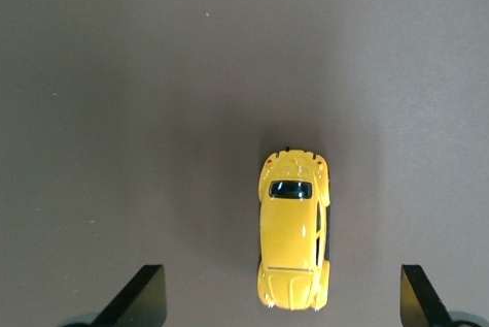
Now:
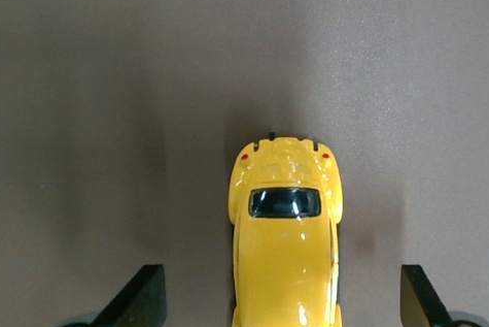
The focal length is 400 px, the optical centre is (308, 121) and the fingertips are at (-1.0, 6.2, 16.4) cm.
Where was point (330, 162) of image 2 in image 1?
[322, 166]
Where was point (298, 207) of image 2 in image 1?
[300, 193]
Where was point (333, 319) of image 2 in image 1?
[320, 265]
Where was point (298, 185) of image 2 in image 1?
[299, 179]
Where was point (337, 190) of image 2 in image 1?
[325, 184]
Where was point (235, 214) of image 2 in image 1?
[262, 195]
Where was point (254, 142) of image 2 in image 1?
[276, 152]
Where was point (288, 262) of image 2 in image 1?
[292, 226]
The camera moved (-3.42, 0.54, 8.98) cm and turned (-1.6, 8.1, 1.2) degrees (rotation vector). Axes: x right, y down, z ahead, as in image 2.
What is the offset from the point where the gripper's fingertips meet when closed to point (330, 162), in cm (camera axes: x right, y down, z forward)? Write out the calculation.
Same point in image 1: (322, 166)
Lens distortion: small
Without the rotation = (322, 166) rotated by (1.6, -8.1, -1.2) degrees = (266, 155)
Parallax in x = 266 - 330 = -64 px
Pixels from centre = 266 - 308 = -42 px
Depth = (focal length * move right - pixels from centre * move ahead) / parallax = (400 * (-3.42) - (-42) * 8.98) / (-64) = (-1368 - (-377.16)) / (-64) = -990.84 / (-64) = 15.5 cm
Right of the camera = (x - centre x) * depth / focal length = (330 - 308) * 15.5 / 400 = 0.9 cm
Down from the camera = (y - centre y) * depth / focal length = (162 - 121) * 15.5 / 400 = 1.6 cm
From the fingertips = (right, down, depth) - fingertips = (0.9, 1.6, 15.5) - (-1.0, 6.2, 16.4) = (1.9, -4.6, -0.9) cm
Between the fingers? no
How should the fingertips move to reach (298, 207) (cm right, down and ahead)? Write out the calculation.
Same point in image 1: (300, 193)
Lens distortion: small
Without the rotation = (300, 193) rotated by (1.6, -8.1, -1.2) degrees = (244, 183)
Parallax in x = 244 - 298 = -54 px
Pixels from centre = 244 - 308 = -64 px
Depth = (focal length * move right - pixels from centre * move ahead) / parallax = (400 * (-3.42) - (-64) * 8.98) / (-54) = (-1368 - (-574.72)) / (-54) = -793.28 / (-54) = 14.7 cm
Right of the camera = (x - centre x) * depth / focal length = (298 - 308) * 14.7 / 400 = -0.4 cm
Down from the camera = (y - centre y) * depth / focal length = (207 - 121) * 14.7 / 400 = 3.2 cm
From the fingertips = (right, down, depth) - fingertips = (-0.4, 3.2, 14.7) - (-1.0, 6.2, 16.4) = (0.6, -3.0, -1.7) cm
Between the fingers? no
